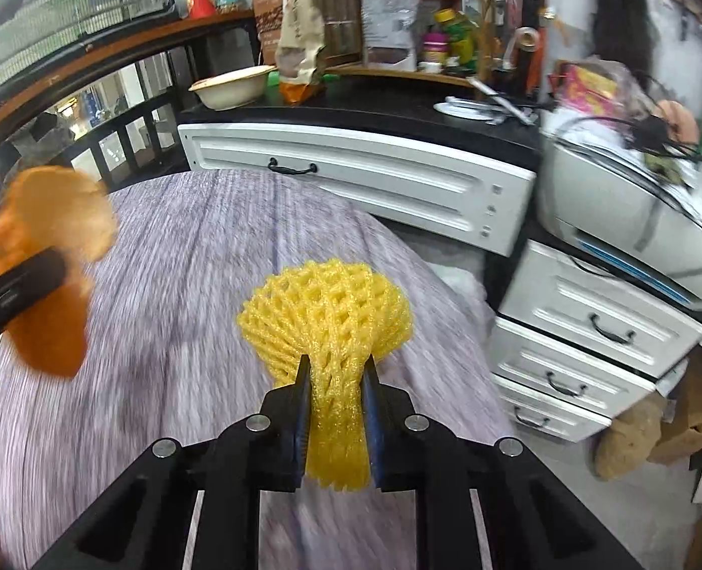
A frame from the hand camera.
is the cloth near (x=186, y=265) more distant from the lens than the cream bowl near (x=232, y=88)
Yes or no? No.
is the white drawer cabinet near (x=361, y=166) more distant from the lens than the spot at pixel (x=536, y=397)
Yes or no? No.
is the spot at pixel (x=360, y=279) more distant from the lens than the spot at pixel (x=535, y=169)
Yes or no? No.
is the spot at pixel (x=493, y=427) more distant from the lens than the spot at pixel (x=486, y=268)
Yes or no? No.
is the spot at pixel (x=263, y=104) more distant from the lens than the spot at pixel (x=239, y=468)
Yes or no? Yes.
